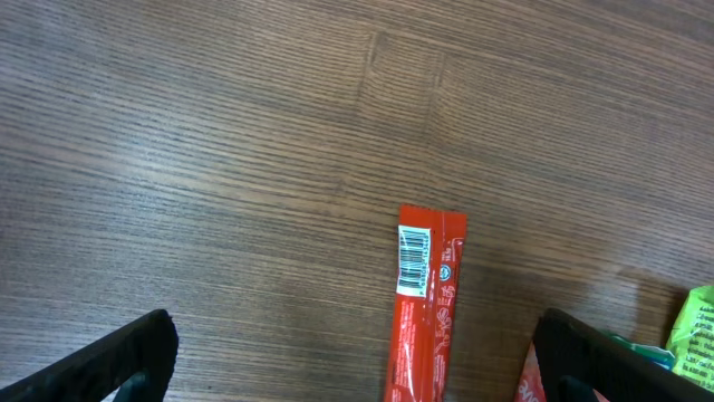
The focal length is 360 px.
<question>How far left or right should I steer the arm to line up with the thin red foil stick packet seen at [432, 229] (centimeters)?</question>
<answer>right by 3.7 cm</answer>
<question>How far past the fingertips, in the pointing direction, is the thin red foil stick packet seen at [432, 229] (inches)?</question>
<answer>3.2 in</answer>
